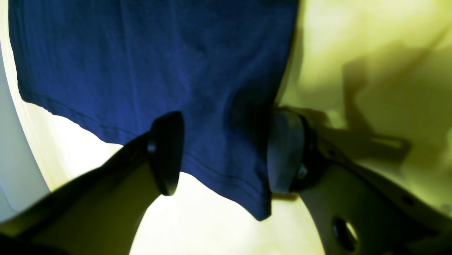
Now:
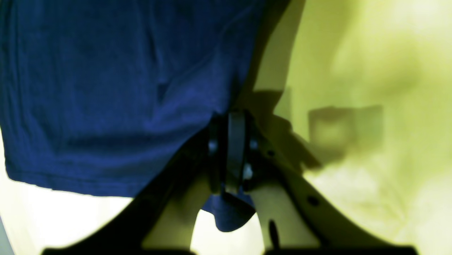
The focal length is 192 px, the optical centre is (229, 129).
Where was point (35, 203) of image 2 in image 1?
[41, 131]
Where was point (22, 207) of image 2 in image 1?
[34, 136]
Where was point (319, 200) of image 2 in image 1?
on the gripper
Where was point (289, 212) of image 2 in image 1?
on the gripper
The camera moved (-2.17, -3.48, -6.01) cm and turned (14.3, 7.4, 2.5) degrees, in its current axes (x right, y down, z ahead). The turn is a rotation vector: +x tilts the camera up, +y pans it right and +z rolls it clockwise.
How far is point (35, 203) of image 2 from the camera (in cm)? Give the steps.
Match in image 1: (41, 131)
Lens distortion: too large to triangulate
Depth by eye ≈ 32.6 cm
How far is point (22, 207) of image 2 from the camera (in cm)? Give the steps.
Match in image 1: (34, 136)
Lens distortion: too large to triangulate
Depth by eye ≈ 35.2 cm
